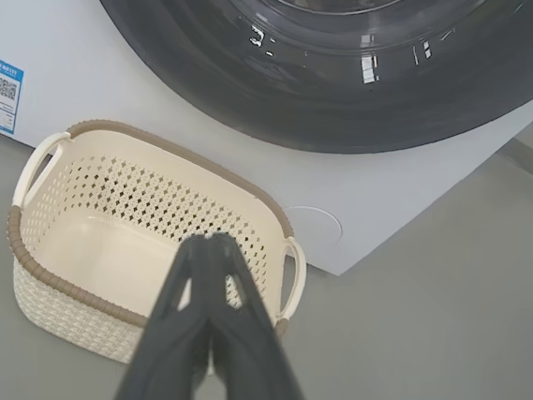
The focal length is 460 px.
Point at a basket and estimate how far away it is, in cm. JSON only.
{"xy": [124, 194], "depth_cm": 55.7}
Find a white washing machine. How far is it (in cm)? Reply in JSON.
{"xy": [323, 4], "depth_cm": 42.5}
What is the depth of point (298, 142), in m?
0.461
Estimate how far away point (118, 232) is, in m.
0.572
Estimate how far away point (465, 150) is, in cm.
48.9
